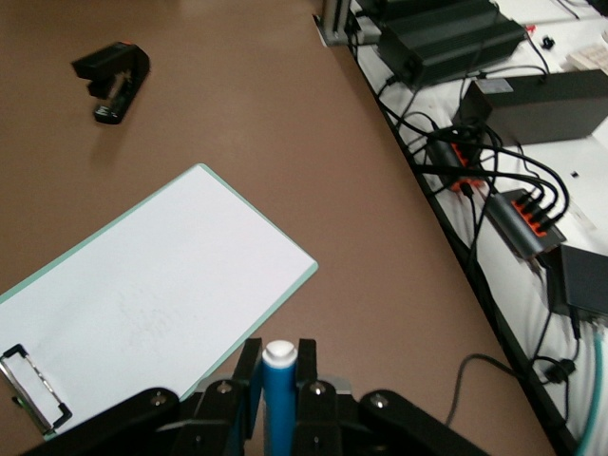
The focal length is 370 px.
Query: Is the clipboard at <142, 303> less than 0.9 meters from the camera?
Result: yes
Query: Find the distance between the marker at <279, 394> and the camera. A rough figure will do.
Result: Depth: 0.15 meters.
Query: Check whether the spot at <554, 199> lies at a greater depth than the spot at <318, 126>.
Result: no
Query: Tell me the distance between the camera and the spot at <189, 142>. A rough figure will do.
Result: The depth is 0.52 meters.
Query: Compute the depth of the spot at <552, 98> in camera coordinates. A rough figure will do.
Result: It's roughly 0.53 meters from the lens.
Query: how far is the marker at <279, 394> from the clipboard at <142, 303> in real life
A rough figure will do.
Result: Somewhere around 0.30 meters.
